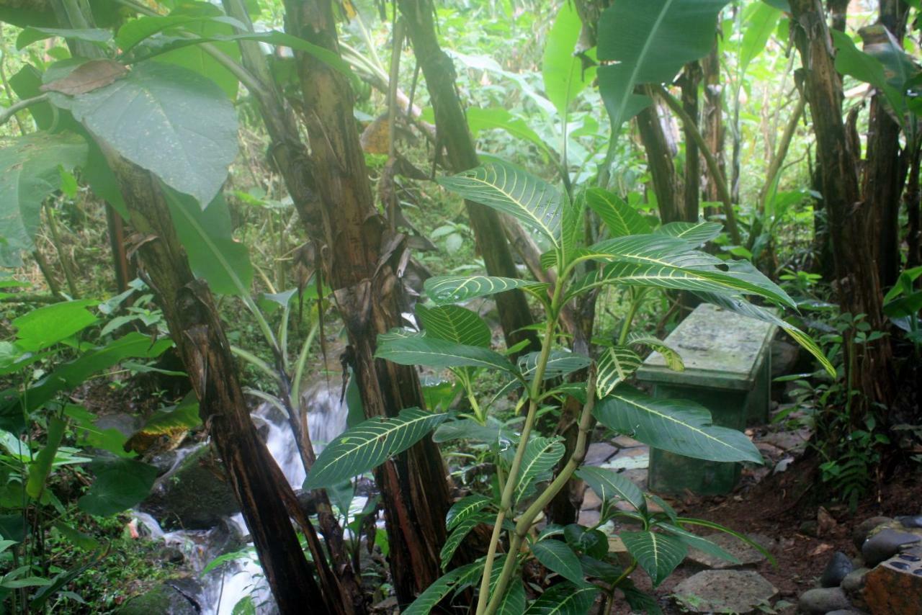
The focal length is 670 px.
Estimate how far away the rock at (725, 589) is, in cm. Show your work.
Edge pixels: (673, 592), (777, 592)
Real size ≈ 29.3 cm
Apparent size = 777 − 673 = 104 px
Depth = focal length × real size / apparent size = 670 × 29.3 / 104 = 188.8 cm
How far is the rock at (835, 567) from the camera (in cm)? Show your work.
Edge pixels: (845, 553), (822, 587)
Real size ≈ 11.0 cm
Apparent size = √((845 − 822)² + (587 − 553)²) = 41 px
Depth = focal length × real size / apparent size = 670 × 11.0 / 41 = 179.8 cm
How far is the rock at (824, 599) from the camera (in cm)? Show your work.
Edge pixels: (797, 603), (850, 601)
Real size ≈ 13.5 cm
Apparent size = √((850 − 797)² + (603 − 601)²) = 53 px
Depth = focal length × real size / apparent size = 670 × 13.5 / 53 = 170.7 cm
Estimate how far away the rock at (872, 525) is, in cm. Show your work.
Edge pixels: (855, 546), (890, 517)
Real size ≈ 13.2 cm
Apparent size = √((890 − 855)² + (546 − 517)²) = 45 px
Depth = focal length × real size / apparent size = 670 × 13.2 / 45 = 196.5 cm
